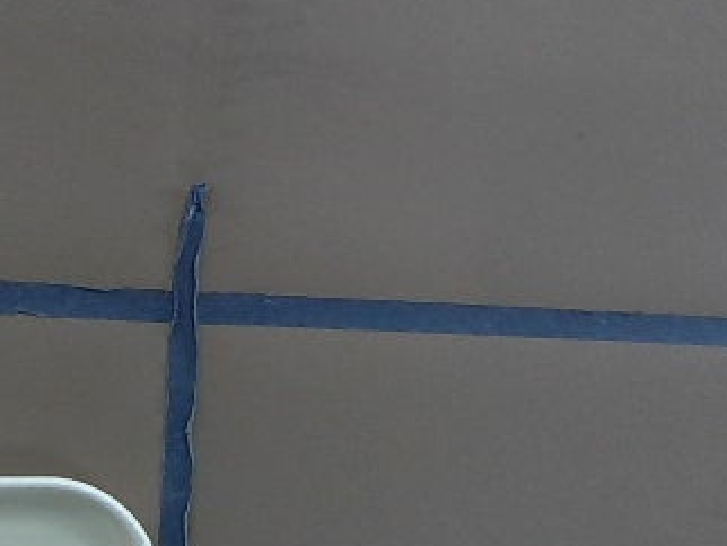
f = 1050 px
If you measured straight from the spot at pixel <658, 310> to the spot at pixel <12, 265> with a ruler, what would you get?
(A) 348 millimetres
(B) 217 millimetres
(B) 217 millimetres

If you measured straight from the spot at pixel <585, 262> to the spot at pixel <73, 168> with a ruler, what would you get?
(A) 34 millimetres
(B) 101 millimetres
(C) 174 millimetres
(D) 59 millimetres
(C) 174 millimetres

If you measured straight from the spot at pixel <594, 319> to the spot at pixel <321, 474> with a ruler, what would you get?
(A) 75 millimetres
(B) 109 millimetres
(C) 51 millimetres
(B) 109 millimetres

